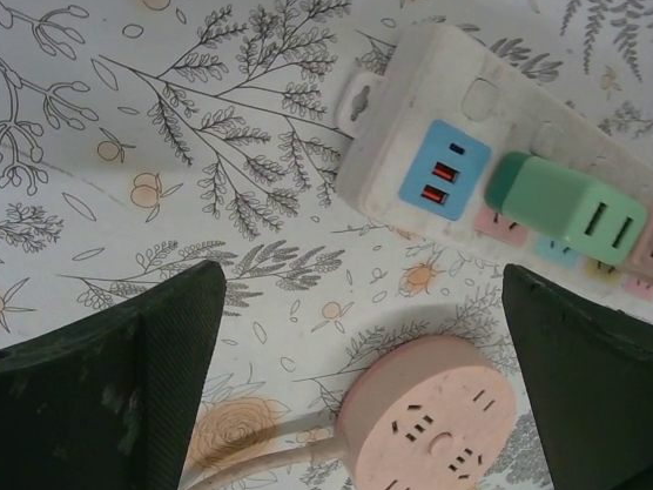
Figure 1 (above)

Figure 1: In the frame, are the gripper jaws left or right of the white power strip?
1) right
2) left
2
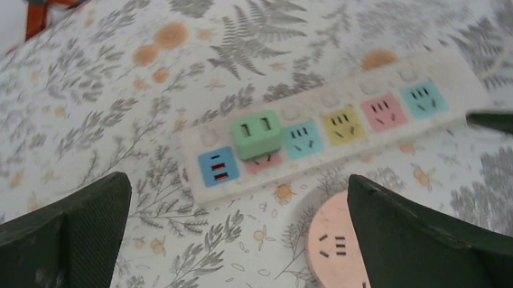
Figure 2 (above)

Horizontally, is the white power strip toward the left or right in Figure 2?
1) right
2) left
1
